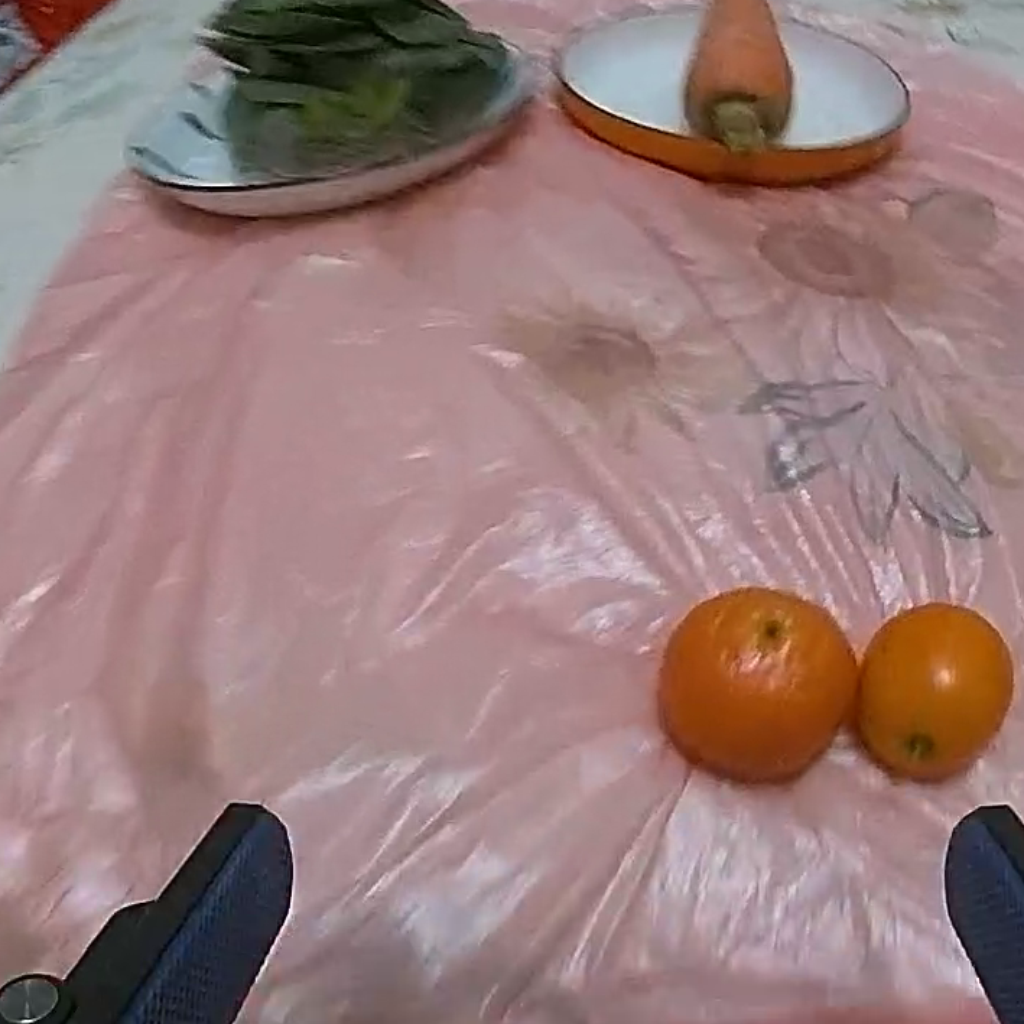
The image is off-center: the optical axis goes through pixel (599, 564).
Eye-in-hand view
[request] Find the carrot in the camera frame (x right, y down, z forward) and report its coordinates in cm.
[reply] (5.3, -20.6, 32.5)
